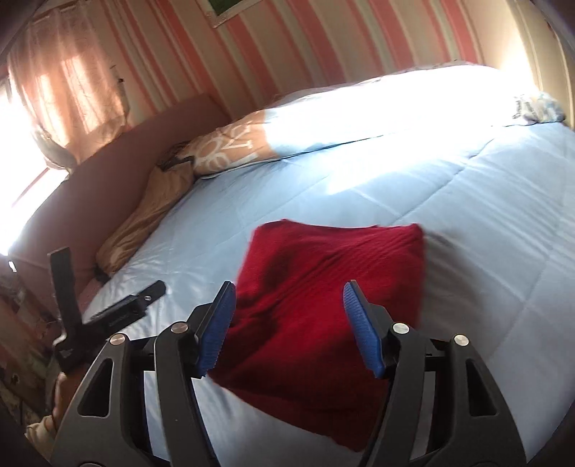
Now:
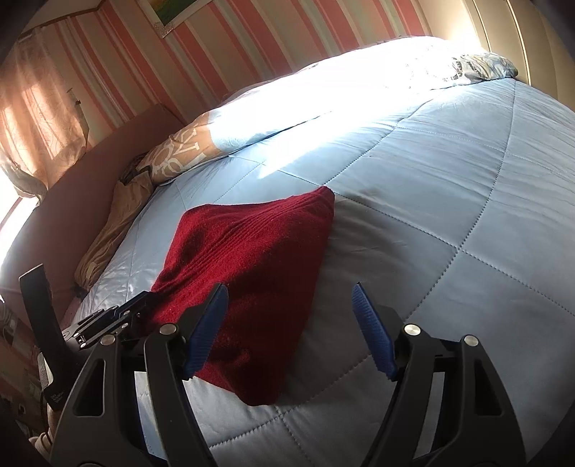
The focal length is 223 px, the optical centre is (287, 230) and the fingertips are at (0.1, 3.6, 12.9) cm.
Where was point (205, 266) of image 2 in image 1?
[299, 299]
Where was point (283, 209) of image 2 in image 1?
[386, 246]
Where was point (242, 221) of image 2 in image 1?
[338, 251]
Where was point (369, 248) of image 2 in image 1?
[456, 295]
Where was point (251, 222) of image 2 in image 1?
[352, 255]
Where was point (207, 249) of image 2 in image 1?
[298, 278]
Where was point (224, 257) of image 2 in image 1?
[325, 292]
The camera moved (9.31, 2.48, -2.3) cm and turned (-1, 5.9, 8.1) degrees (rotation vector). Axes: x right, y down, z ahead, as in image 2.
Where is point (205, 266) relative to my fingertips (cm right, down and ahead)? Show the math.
Same point in image 1: (299, 299)
Lens distortion: too large to triangulate
Depth by eye ≈ 24.0 cm
Right of the camera ≈ -9.5 cm
Down from the camera ≈ 4.1 cm
Offset = (right, down, depth) - fingertips = (-9.5, 4.1, 24.0) - (0.1, 3.6, 12.9) = (-9.6, 0.5, 11.1) cm
Between the fingers? no
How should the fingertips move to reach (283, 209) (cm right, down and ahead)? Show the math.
Same point in image 1: (386, 246)
Lens distortion: too large to triangulate
Depth by eye ≈ 26.6 cm
Right of the camera = (x - centre x) · depth / focal length = (283 - 287) · 26.6 / 223 = -0.5 cm
Down from the camera = (y - centre y) · depth / focal length = (209 - 230) · 26.6 / 223 = -2.5 cm
Offset = (right, down, depth) - fingertips = (-0.5, -2.5, 26.6) - (0.1, 3.6, 12.9) = (-0.6, -6.1, 13.7) cm
Between the fingers? no
